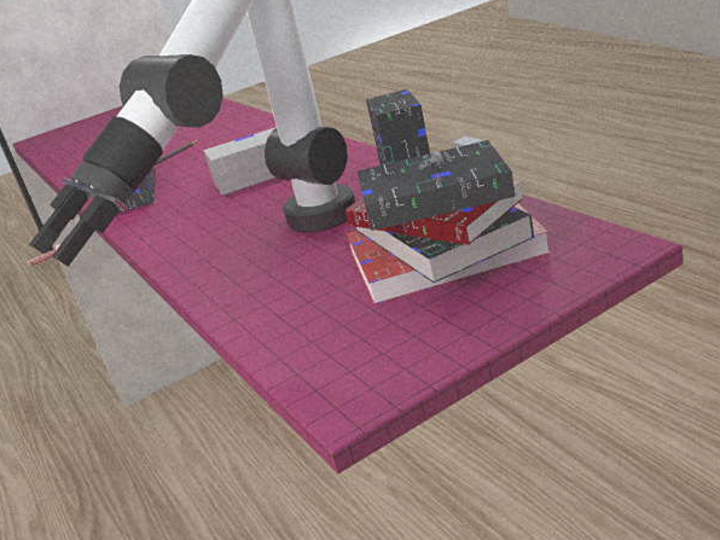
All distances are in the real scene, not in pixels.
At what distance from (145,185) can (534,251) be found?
80.6 centimetres

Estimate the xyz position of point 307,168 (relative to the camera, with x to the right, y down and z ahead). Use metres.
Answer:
(-0.078, -0.151, 1.193)

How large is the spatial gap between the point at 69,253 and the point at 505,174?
0.526m

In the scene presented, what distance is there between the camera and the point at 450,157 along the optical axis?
1059 mm

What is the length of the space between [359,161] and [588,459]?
998 mm

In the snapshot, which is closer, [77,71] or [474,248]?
[474,248]

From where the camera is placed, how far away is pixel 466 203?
0.989 metres

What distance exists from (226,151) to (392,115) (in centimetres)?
44.9

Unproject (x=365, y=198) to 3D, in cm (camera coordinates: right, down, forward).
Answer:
(0.7, -8.9, 99.8)

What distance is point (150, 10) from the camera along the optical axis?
229.8 centimetres

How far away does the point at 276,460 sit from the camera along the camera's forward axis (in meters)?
2.223

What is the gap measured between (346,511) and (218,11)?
53.19 inches

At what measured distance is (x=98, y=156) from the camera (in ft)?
3.108

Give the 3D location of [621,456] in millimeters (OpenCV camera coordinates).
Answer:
(641, 456, 1953)

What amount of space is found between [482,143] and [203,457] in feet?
5.070

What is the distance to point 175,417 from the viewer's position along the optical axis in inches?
98.95

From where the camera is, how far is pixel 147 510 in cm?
216.0

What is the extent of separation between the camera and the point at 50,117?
224.5cm

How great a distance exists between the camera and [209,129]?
190.5cm
